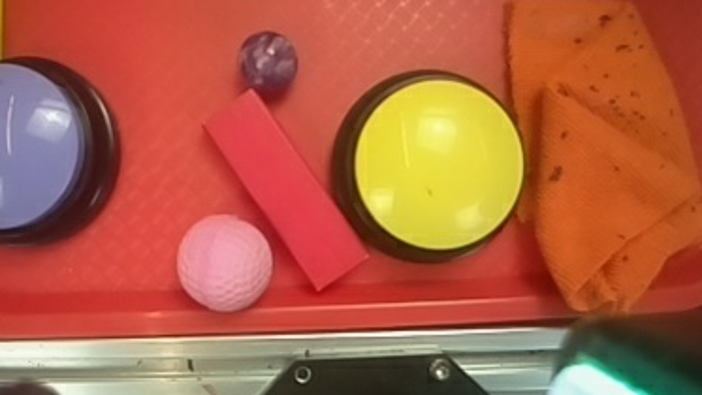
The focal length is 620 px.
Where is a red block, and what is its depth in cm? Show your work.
Position in the image: (283, 189)
Edge pixels: (227, 106), (343, 273)
Apparent size = √((343 - 227)² + (273 - 106)²) = 203 px
Physical size ≈ 9.0 cm
Distance = focal length · physical size / apparent size = 620 · 9.0 / 203 = 27.5 cm
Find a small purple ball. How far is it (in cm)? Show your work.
Position in the image: (268, 64)
Edge pixels: (250, 89), (285, 37)
Apparent size = √((285 - 250)² + (89 - 37)²) = 63 px
Physical size ≈ 2.7 cm
Distance = focal length · physical size / apparent size = 620 · 2.7 / 63 = 26.6 cm
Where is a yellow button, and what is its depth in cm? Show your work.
Position in the image: (437, 166)
Edge pixels: (332, 166), (524, 166)
Apparent size = 524 - 332 = 192 px
Physical size ≈ 8.2 cm
Distance = focal length · physical size / apparent size = 620 · 8.2 / 192 = 26.5 cm
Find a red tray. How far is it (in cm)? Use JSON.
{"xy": [445, 19], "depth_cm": 29.2}
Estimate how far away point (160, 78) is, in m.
0.288
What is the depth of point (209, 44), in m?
0.289
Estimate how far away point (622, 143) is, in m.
0.273
